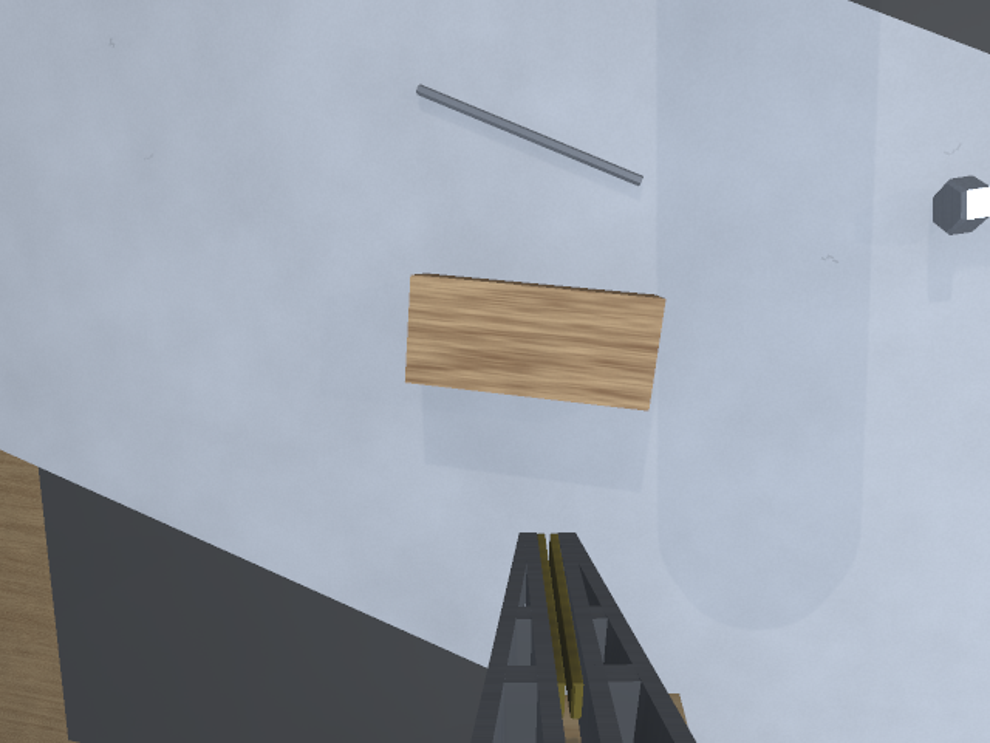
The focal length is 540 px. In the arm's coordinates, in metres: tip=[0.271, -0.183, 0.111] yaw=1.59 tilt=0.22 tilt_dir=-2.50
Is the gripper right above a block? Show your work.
Block: at (534, 339)
Spot straight below the gripper: (554, 435)
Gap right in the picture: about -0.005 m
Gap up in the picture: about 0.034 m
Picture right, in the arm's axes = (cos(yaw), sin(yaw)) = (cos(1.59), sin(1.59)) = (-0.019, 1.000)
Picture up, in the arm's axes = (-sin(yaw), cos(yaw)) = (-1.000, -0.019)
Move = gap right * picture right + gap up * picture up = -0.005 * (-0.019, 1.000) + 0.034 * (-1.000, -0.019) = (-0.034, -0.006) m
Goal = tip + move = (0.271, -0.183) + (-0.034, -0.006) = (0.237, -0.189) m
Length of the move = sqrt((-0.034)^2 + (-0.006)^2) = 0.035 m
Lined up (within 0.02 m)? 0.035 >= 0.02, so no
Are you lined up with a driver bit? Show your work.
Driver bit: at (529, 135)
Spot straight below the gripper: (554, 435)
Gap right in the picture: about -0.007 m
Gap up in the picture: about 0.091 m
Picture right, in the arm's axes = (cos(yaw), sin(yaw)) = (cos(1.59), sin(1.59)) = (-0.019, 1.000)
Picture up, in the arm's axes = (-sin(yaw), cos(yaw)) = (-1.000, -0.019)
Move = gap right * picture right + gap up * picture up = -0.007 * (-0.019, 1.000) + 0.091 * (-1.000, -0.019) = (-0.091, -0.009) m
Goal = tip + move = (0.271, -0.183) + (-0.091, -0.009) = (0.180, -0.192) m
Length of the move = sqrt((-0.091)^2 + (-0.009)^2) = 0.091 m
Lined up (within 0.02 m)? 0.091 >= 0.02, so no
